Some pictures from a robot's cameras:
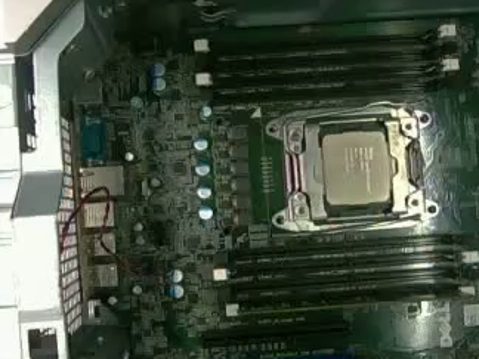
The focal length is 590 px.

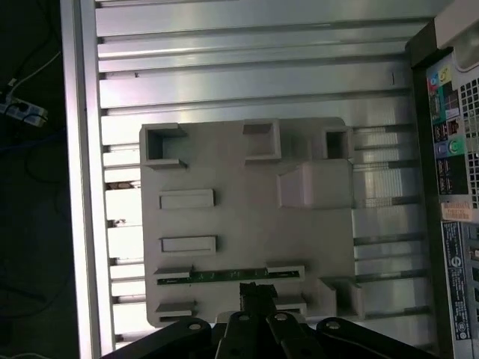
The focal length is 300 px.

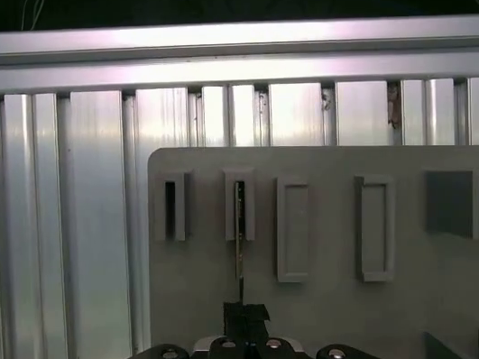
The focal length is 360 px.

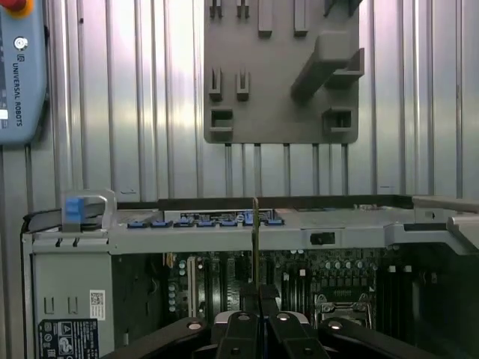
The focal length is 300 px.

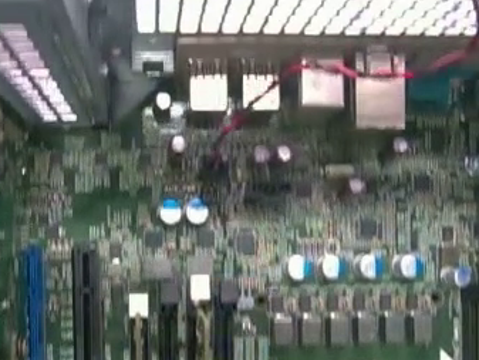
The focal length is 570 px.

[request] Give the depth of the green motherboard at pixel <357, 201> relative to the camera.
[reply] 0.215 meters
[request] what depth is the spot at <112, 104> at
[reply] 0.205 meters
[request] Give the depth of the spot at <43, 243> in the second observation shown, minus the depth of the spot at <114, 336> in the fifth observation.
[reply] 0.910 meters
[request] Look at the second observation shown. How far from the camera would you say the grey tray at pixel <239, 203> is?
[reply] 0.306 meters
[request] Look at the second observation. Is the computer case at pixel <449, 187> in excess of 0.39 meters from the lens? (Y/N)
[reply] N
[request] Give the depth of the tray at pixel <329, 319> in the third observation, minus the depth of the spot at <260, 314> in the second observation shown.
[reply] 0.083 meters
